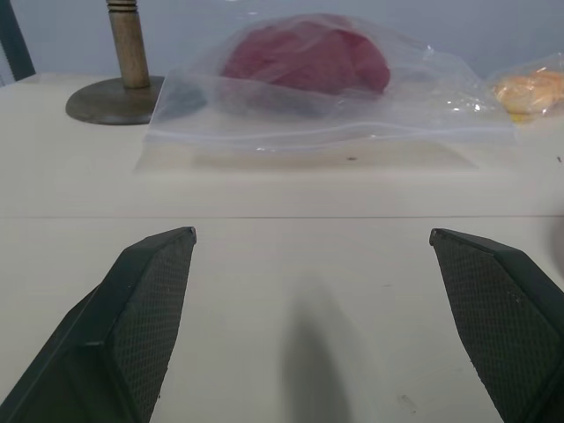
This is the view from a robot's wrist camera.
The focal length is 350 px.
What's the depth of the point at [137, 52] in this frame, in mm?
425 millimetres
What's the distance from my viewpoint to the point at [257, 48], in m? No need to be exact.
0.37 metres
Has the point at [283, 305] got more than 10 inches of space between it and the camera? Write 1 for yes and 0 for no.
0
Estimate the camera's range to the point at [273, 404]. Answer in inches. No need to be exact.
5 inches
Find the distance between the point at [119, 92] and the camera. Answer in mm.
433 millimetres
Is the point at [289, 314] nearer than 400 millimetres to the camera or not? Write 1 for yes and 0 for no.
1
